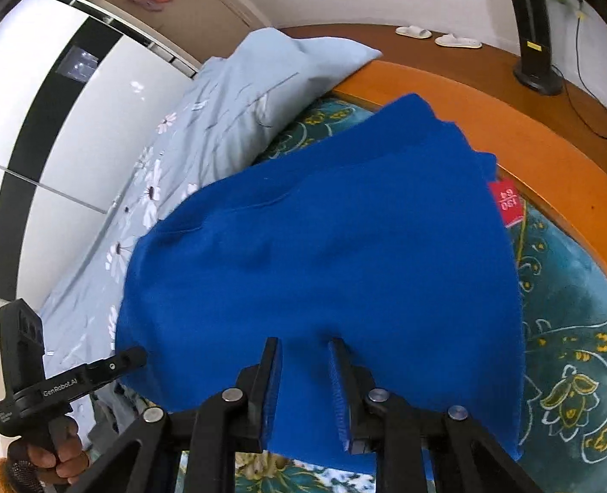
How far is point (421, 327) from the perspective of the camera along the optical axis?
11.3 cm

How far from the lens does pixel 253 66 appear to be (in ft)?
1.495

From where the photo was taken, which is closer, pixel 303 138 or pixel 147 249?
pixel 147 249

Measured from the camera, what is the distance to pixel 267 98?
420 millimetres

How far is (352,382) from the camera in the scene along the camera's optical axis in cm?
8.2

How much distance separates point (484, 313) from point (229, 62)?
2.201 ft

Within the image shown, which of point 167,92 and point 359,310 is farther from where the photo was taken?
point 167,92

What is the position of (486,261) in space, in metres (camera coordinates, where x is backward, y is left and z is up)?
(-0.100, -0.085, -0.005)

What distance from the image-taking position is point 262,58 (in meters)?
0.451

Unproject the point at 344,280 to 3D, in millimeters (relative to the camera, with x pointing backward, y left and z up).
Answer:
(-142, -22, -18)

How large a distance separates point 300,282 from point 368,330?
1.99 inches

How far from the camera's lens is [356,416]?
66mm

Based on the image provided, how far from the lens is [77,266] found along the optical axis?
46.37 inches

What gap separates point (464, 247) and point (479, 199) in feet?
0.083

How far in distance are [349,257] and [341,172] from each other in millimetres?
52

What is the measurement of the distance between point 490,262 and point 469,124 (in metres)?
0.276

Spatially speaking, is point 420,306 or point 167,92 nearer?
point 420,306

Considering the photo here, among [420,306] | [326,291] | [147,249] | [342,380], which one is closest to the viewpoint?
[342,380]

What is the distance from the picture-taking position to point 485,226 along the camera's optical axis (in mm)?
102

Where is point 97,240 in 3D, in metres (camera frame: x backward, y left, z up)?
(-1.032, 1.040, 0.060)

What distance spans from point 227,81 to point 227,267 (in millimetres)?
495

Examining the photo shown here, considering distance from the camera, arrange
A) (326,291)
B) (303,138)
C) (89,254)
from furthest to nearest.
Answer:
1. (89,254)
2. (303,138)
3. (326,291)

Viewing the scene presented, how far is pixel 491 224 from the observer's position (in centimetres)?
10.0
